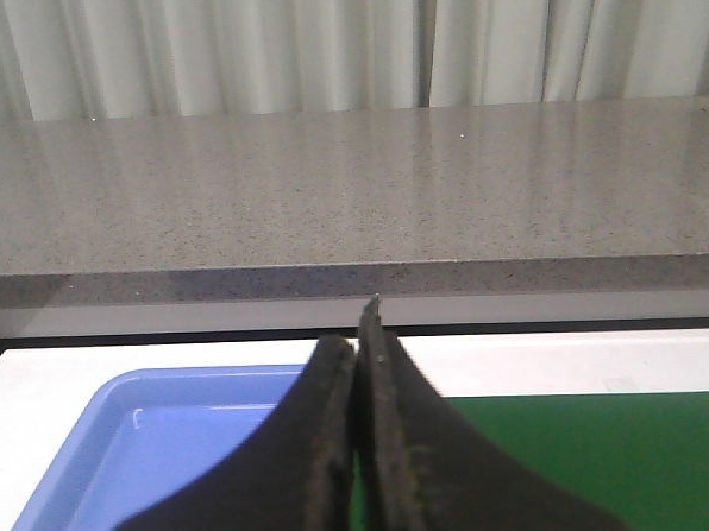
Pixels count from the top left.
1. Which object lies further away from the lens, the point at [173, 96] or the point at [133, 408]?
point at [173, 96]
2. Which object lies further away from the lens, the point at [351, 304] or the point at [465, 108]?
point at [465, 108]
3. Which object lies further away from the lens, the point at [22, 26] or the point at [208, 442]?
point at [22, 26]
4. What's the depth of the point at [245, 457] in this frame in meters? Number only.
0.070
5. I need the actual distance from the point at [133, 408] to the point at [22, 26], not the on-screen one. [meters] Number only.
0.835
